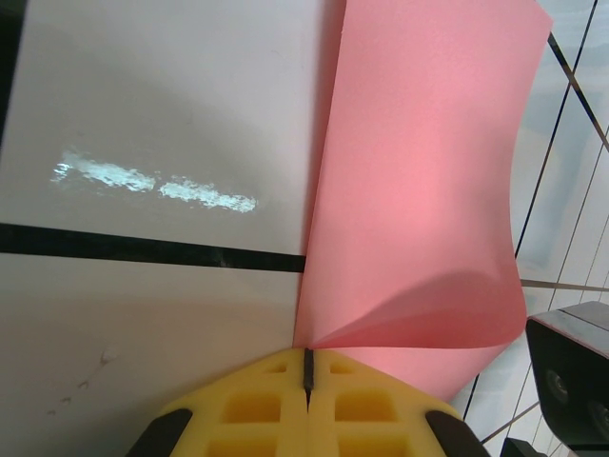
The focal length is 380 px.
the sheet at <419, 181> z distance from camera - 10.6 cm
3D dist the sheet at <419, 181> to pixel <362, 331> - 4.5 cm
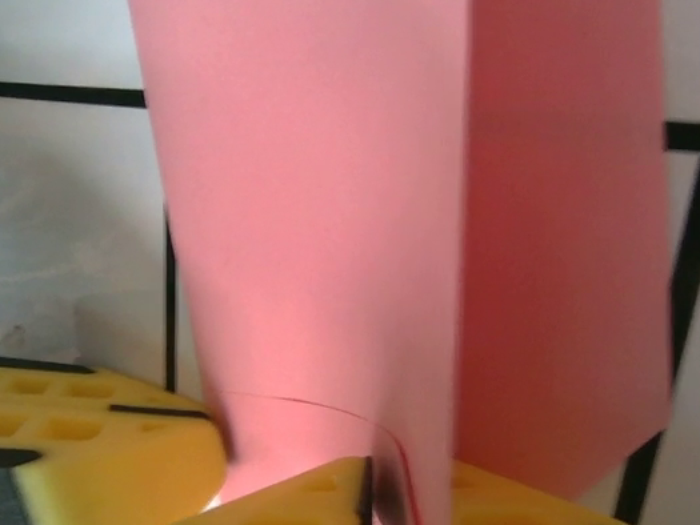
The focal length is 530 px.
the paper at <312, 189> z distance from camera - 9.6 cm
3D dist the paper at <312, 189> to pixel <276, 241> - 1.3 cm
